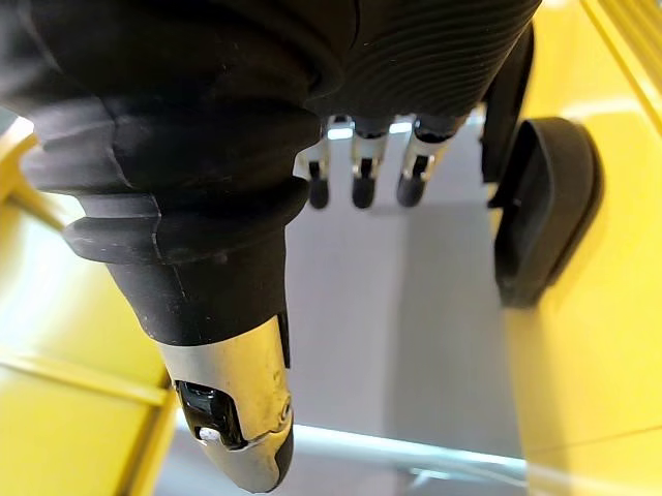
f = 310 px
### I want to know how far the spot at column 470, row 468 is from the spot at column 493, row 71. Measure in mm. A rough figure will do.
approx. 925 millimeters

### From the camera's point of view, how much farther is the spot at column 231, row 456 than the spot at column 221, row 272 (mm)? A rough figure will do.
approx. 22 millimeters

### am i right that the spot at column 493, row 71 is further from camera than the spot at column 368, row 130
no

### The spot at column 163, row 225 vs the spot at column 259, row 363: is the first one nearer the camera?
yes

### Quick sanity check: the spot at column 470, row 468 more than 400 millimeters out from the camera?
yes

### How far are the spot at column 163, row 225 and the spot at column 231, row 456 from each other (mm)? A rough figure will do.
approx. 73 millimeters

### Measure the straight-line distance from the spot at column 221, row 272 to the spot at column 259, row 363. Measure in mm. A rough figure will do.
approx. 30 millimeters

